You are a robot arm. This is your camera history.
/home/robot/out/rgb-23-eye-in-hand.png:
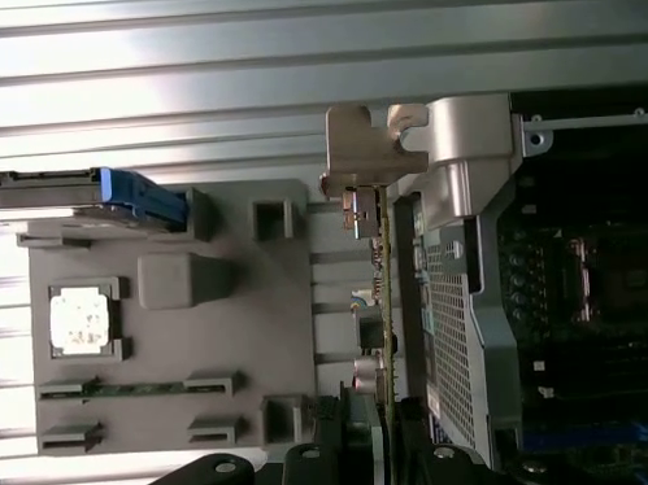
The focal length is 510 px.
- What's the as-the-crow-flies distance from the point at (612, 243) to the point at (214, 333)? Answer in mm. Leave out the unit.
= 314
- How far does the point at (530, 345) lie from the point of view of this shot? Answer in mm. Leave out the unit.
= 379
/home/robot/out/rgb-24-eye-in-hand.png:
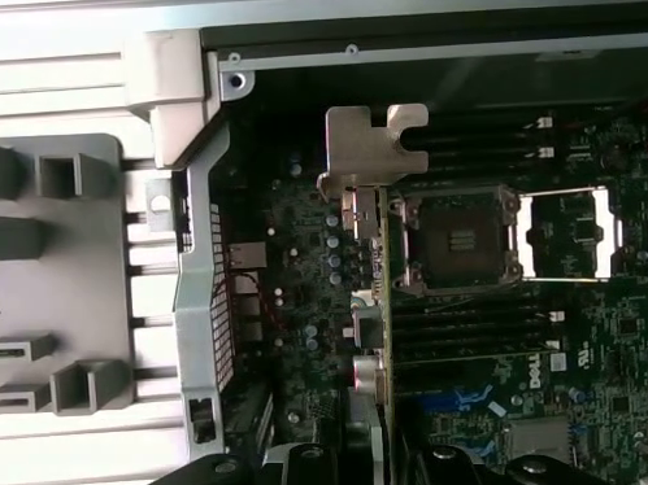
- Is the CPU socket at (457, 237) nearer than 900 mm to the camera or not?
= yep
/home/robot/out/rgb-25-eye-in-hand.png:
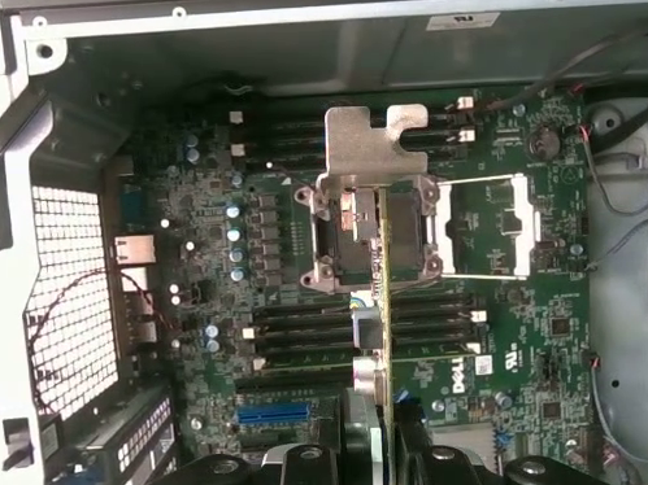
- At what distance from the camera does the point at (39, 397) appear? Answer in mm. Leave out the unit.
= 216
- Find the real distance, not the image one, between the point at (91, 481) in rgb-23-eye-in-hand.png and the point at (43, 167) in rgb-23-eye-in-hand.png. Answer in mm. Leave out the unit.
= 254
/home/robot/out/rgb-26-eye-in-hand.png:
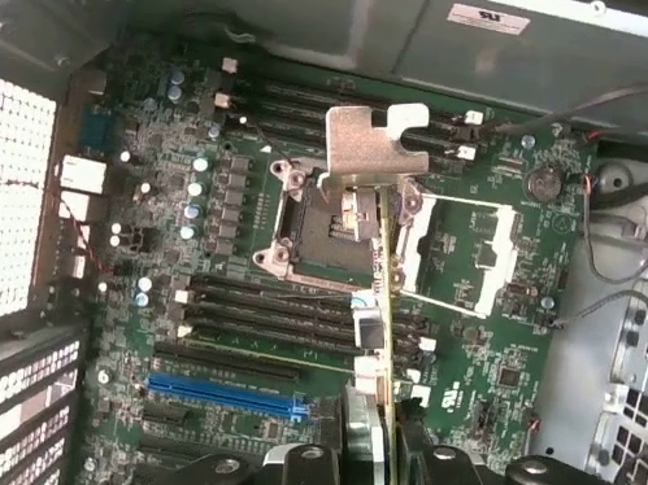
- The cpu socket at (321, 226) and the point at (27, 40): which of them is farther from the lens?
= cpu socket at (321, 226)
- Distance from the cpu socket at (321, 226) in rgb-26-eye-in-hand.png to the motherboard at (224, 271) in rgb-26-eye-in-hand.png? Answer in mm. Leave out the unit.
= 66
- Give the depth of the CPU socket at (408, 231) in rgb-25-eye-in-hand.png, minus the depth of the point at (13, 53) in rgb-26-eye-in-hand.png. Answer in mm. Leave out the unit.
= 115
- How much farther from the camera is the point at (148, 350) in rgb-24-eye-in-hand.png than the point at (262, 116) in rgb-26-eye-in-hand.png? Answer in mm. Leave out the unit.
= 79
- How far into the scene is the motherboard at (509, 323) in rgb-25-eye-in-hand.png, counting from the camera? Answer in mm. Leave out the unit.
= 340
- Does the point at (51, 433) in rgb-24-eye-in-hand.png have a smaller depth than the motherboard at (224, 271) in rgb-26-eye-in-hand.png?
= nope
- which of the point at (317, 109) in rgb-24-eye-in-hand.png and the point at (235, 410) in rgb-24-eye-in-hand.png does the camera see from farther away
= point at (317, 109) in rgb-24-eye-in-hand.png
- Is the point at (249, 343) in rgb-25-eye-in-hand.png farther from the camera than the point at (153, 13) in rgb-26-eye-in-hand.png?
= yep
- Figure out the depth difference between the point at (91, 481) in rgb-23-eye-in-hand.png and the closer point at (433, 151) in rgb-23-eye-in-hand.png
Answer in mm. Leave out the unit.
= 154
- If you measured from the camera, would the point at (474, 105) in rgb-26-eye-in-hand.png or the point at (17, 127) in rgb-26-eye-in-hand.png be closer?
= point at (17, 127) in rgb-26-eye-in-hand.png
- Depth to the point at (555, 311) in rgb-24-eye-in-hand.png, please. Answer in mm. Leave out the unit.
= 352
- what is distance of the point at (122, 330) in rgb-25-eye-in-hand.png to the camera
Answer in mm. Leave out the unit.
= 315
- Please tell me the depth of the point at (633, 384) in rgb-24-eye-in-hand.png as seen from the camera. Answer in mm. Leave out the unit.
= 367
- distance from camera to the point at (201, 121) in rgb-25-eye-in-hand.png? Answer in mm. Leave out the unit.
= 336
